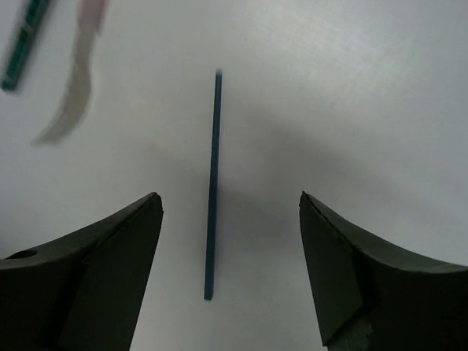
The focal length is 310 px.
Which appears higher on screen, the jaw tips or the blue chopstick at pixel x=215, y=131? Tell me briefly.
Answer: The blue chopstick at pixel x=215, y=131 is higher in the picture.
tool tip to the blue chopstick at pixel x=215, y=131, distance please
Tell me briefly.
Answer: 88 millimetres, roughly.
